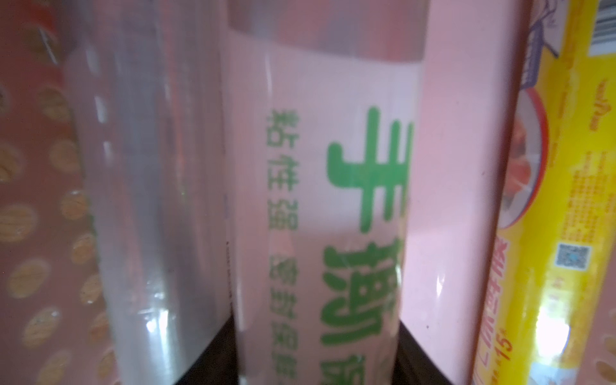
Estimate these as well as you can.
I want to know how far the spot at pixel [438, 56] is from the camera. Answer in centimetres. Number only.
10.2
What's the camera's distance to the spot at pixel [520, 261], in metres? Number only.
0.110
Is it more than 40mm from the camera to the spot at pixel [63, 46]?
Yes.
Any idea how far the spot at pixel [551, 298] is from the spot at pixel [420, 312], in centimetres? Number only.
6.2
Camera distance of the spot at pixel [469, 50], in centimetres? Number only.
10.2
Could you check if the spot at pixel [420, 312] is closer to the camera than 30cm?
Yes.
